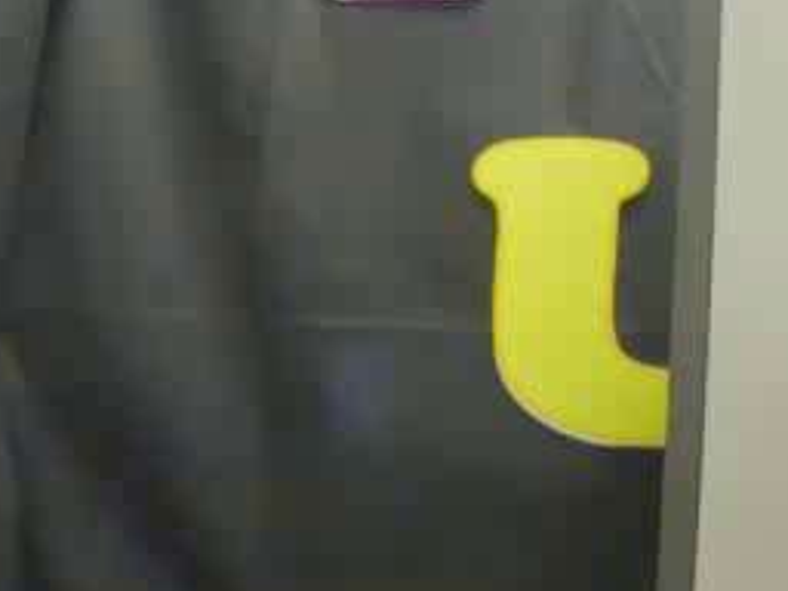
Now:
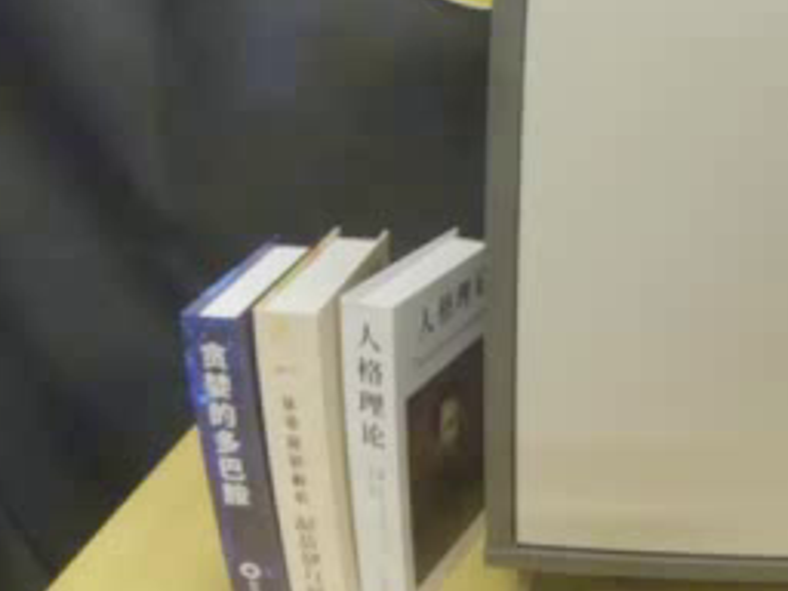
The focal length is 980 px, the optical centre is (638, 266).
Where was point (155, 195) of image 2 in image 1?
[260, 590]
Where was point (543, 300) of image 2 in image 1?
out of view
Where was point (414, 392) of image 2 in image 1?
out of view
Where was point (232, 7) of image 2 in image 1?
[341, 410]
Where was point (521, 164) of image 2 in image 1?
out of view
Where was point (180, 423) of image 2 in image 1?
out of view
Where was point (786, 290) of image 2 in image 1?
out of view
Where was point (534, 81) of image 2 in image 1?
out of view
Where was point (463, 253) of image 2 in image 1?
out of view
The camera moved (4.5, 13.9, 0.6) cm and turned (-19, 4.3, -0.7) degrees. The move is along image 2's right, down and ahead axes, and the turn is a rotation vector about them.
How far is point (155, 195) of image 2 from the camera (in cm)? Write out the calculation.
Same point in image 1: (260, 590)
Lens distortion: too large to triangulate
Estimated depth ≈ 89.4 cm
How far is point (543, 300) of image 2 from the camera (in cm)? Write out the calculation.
Same point in image 1: out of view, so can't triangulate
Estimated depth ≈ 48.6 cm
